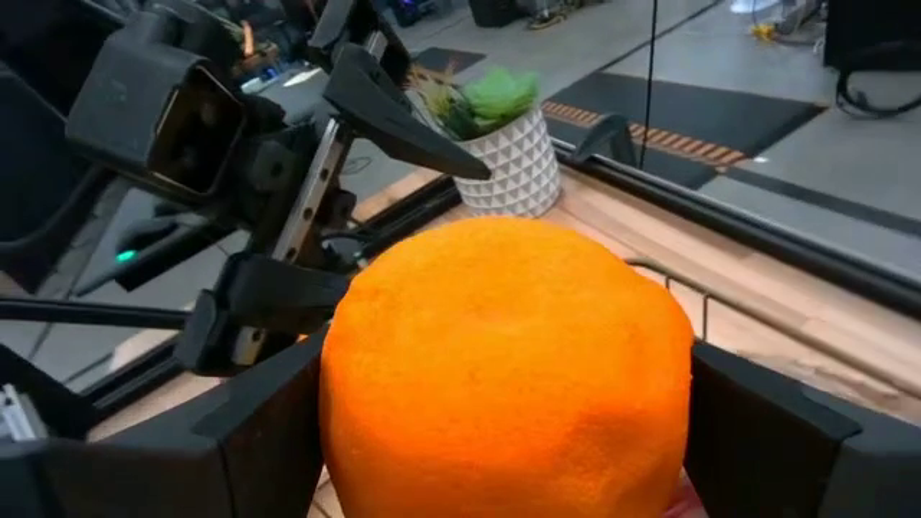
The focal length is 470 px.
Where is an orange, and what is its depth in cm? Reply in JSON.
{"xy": [507, 369], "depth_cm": 7.1}
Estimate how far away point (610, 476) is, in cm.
6.9
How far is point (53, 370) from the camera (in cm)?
252.4
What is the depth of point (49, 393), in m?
0.554
